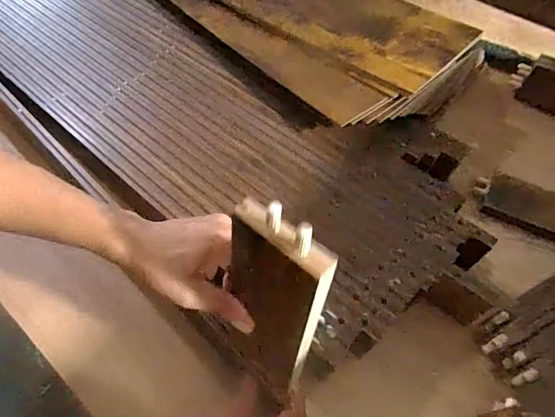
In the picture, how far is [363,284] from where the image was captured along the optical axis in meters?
0.453

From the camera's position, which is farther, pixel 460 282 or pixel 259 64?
pixel 259 64

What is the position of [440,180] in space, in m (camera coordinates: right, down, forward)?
(0.185, -0.036, 0.541)

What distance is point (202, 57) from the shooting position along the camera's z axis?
62.4 cm

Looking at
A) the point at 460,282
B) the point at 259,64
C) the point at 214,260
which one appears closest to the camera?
the point at 214,260

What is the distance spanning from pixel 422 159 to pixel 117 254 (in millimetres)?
397

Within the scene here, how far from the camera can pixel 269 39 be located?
615 mm

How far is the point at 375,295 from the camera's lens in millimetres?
443

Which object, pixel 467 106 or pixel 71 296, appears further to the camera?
pixel 467 106

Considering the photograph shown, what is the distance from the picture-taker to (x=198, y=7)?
64.8 centimetres

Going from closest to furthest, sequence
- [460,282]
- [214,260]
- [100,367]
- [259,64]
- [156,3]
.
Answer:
[214,260] → [100,367] → [460,282] → [259,64] → [156,3]

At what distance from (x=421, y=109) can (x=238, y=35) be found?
0.281 meters

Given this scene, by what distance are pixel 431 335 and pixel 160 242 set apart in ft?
1.023

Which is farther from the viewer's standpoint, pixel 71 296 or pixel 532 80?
pixel 532 80

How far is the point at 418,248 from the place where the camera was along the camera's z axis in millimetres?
485

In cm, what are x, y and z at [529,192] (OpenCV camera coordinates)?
(30.2, -2.4, 58.7)

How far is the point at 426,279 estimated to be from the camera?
46.3 cm

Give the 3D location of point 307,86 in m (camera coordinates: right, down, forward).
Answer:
(0.035, -0.164, 0.567)

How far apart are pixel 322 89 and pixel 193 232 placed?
0.328 meters

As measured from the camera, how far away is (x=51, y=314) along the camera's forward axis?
43.7 cm

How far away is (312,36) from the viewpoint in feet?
1.984

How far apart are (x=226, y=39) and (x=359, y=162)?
0.929 feet

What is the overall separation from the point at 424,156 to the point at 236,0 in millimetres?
371
